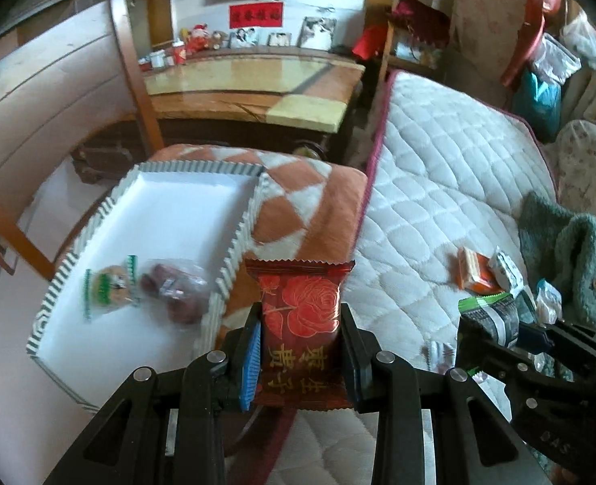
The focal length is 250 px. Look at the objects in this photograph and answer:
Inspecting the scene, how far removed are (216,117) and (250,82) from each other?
0.859ft

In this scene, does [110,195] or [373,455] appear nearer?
[373,455]

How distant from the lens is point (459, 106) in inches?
18.97

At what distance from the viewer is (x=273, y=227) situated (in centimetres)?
29.8

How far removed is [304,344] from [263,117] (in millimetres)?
543

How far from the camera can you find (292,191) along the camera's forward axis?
34.2 cm

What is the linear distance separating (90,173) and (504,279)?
1611 mm

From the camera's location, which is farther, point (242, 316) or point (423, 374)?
point (242, 316)

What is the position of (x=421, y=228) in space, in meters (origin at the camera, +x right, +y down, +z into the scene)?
(0.183, -0.021, 0.338)

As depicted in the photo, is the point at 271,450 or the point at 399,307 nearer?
the point at 271,450

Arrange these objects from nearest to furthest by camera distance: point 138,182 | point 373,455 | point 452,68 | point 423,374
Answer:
point 423,374 < point 373,455 < point 138,182 < point 452,68

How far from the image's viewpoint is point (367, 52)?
3.818 feet

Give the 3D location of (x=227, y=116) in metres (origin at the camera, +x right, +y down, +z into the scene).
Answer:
(-0.171, -0.310, 0.540)

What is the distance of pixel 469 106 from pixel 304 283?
72.6 cm

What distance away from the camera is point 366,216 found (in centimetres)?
35.1

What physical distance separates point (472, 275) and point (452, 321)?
6.6 centimetres

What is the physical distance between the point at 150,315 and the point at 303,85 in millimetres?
739

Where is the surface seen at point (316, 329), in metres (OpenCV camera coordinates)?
(0.008, 0.036, 0.099)

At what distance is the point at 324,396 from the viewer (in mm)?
92

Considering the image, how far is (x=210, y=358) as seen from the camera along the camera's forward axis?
7.6 cm

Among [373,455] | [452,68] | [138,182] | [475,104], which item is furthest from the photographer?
[452,68]

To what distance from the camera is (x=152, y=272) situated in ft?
0.663

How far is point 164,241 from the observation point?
27.5 cm
